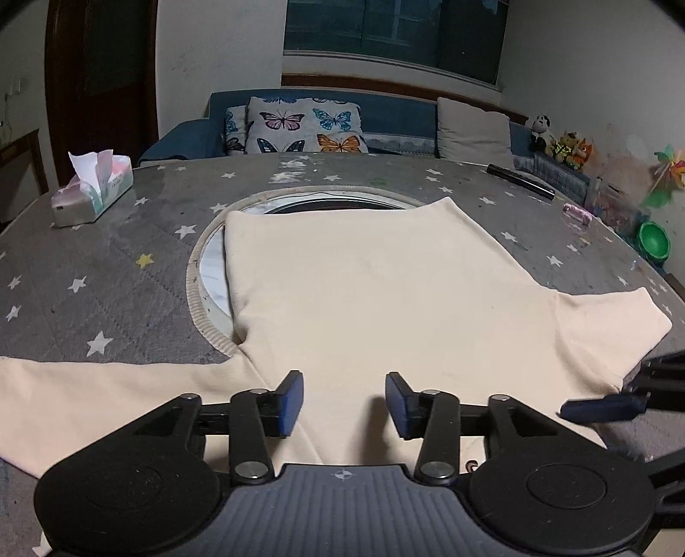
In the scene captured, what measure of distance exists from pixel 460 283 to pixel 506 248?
0.122 meters

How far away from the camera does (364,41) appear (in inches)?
75.56

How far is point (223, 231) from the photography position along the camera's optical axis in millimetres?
312

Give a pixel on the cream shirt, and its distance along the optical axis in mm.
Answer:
(364, 291), 252 mm

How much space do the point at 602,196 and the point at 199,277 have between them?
213.1 cm

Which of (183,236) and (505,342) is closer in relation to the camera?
(505,342)

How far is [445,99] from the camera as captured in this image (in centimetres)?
165.3

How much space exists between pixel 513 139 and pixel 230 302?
2.410 meters

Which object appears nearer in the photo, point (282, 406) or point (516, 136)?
point (282, 406)

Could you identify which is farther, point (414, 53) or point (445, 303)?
point (414, 53)

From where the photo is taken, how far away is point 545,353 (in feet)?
0.692

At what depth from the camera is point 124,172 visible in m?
0.355

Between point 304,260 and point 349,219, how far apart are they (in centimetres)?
9.6

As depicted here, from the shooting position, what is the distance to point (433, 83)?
2098 millimetres

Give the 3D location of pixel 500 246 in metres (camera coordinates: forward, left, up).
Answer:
(0.317, -0.171, 0.060)

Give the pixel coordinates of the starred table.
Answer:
(107, 257)

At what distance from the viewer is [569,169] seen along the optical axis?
165.0 centimetres

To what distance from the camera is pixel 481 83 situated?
2217 millimetres

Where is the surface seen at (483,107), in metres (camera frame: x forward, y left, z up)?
(2.140, -1.173, 1.632)
